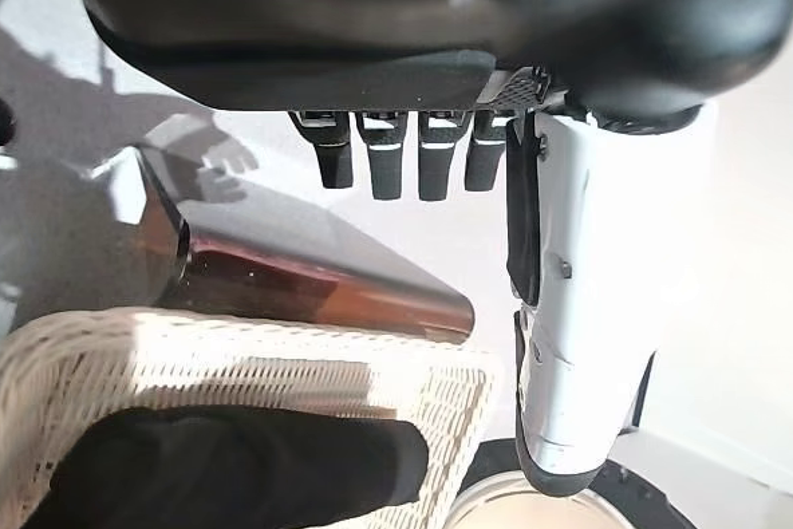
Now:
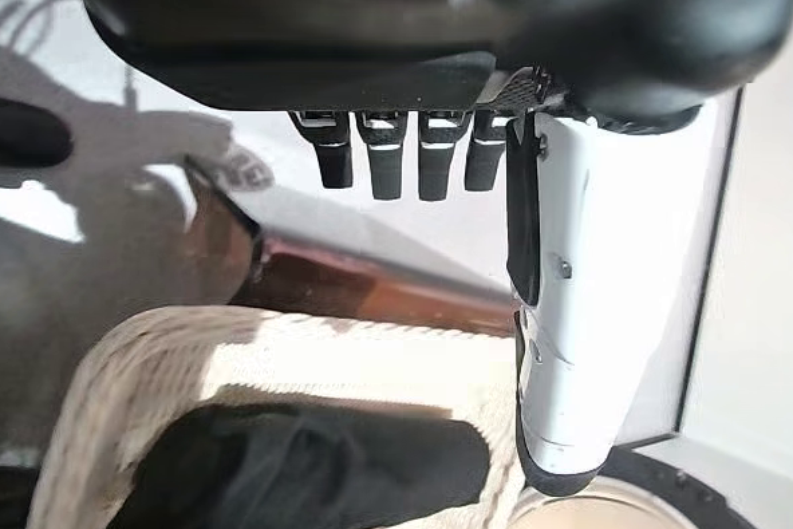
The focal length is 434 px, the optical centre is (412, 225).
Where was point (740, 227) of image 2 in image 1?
[699, 230]
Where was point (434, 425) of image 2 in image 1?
[374, 425]
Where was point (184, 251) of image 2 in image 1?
[133, 242]
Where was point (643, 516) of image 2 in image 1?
[585, 510]
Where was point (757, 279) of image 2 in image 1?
[713, 281]
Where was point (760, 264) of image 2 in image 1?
[716, 267]
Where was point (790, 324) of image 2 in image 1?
[742, 325]
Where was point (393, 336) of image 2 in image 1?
[325, 339]
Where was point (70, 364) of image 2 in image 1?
hidden
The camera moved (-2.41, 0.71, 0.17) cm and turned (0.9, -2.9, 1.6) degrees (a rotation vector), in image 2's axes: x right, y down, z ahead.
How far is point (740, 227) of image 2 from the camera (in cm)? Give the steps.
Match in image 1: (699, 230)
Lens distortion: small
Without the rotation = (699, 230) rotated by (-0.9, 2.9, -1.6) degrees = (732, 229)
Parallax in x = 732 − 740 = -8 px, too small to triangulate
Estimated depth ≈ 135.2 cm
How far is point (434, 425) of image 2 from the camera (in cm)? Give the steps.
Match in image 1: (374, 425)
Lens distortion: small
Without the rotation = (374, 425) rotated by (-0.9, 2.9, -1.6) degrees = (402, 433)
Parallax in x = 402 − 434 = -32 px
Pixels from centre = 402 − 412 = -10 px
Depth = (focal length × move right − pixels from centre × move ahead) ÷ parallax = (434 × (-2.41) − (-10) × 0.17) ÷ (-32) = (-1045.94 − (-1.7)) ÷ (-32) = -1044.24 ÷ (-32) = 32.6 cm
